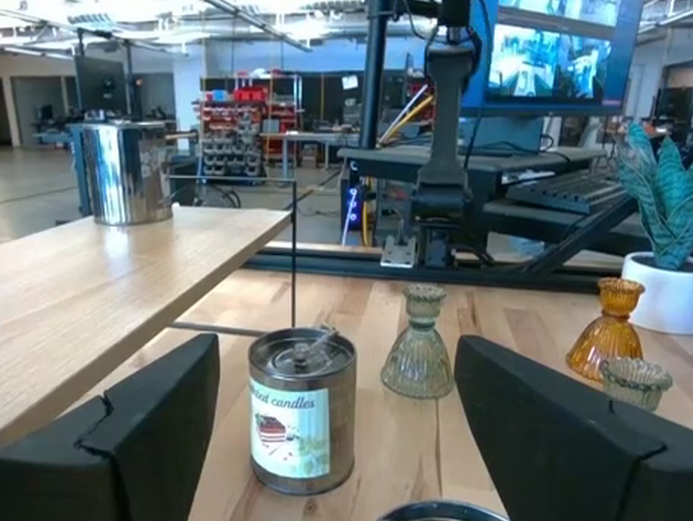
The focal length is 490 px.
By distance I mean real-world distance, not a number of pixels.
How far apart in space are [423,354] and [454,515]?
0.202 meters

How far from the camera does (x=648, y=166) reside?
0.593m

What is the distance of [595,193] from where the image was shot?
0.816 m

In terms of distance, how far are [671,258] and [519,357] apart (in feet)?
2.008

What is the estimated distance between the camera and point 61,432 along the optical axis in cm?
5.9

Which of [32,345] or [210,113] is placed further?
[210,113]

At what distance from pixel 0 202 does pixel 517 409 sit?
421.4 centimetres

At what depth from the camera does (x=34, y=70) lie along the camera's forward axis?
3877mm

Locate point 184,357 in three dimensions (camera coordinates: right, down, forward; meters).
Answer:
(-0.030, 0.018, 0.088)

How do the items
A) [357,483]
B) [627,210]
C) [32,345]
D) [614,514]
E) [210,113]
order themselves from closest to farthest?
[614,514] < [32,345] < [357,483] < [627,210] < [210,113]

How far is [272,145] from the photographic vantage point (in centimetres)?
382.2

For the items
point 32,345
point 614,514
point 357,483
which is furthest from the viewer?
point 357,483

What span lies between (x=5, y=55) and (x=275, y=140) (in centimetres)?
240.7

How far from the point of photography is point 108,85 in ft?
11.462

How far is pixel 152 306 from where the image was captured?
10.93 inches

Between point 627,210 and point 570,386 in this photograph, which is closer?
point 570,386

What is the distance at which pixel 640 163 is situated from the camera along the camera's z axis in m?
0.600

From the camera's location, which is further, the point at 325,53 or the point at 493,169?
the point at 325,53

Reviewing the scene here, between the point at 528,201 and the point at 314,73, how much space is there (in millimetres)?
3381

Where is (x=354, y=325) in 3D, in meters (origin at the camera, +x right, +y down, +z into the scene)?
(0.007, 0.074, 0.561)

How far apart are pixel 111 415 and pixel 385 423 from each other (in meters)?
0.358

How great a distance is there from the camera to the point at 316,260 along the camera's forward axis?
74.4 cm

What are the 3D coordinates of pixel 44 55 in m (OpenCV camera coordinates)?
(-2.515, -1.710, 3.851)
